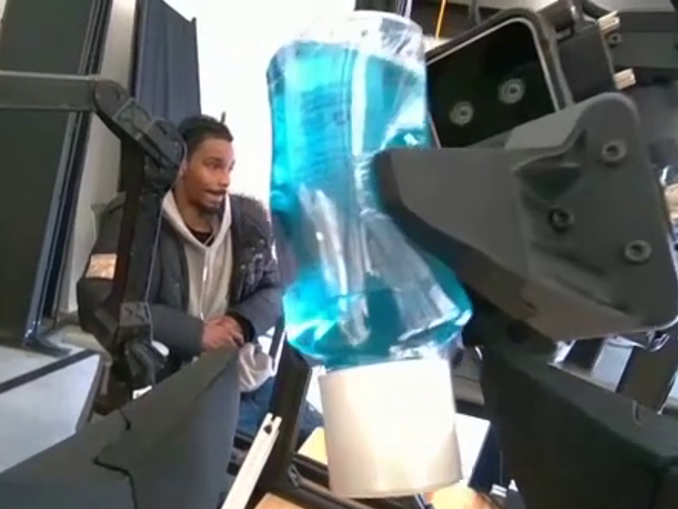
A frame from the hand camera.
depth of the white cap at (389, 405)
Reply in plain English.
3.0 inches, roughly.
